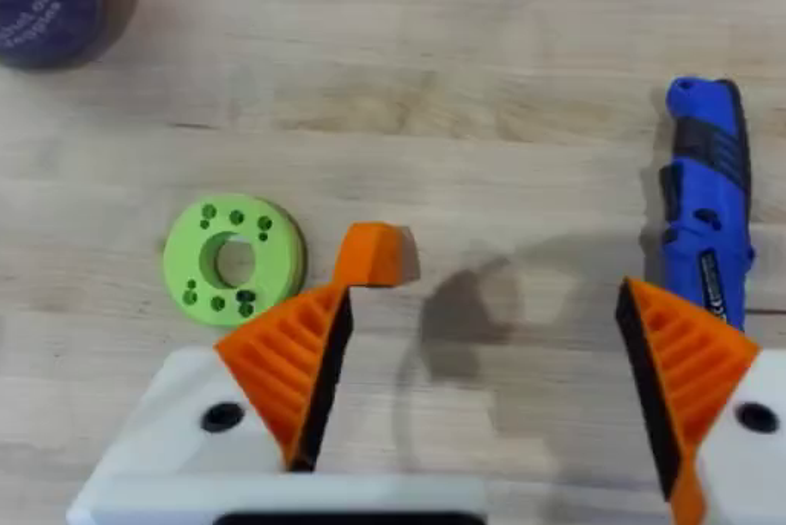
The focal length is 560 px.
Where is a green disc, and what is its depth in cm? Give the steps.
Location: (227, 216)
Endpoints: (170, 291), (290, 222)
Span in the image = √((290 - 170)² + (291 - 222)²) = 138 px
Actual span ≈ 9.1 cm
Distance from the camera = focal length · actual span / span in the image = 560 · 9.1 / 138 = 36.9 cm
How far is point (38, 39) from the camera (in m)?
0.36
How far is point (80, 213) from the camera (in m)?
0.39
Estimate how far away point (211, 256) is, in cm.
37.6
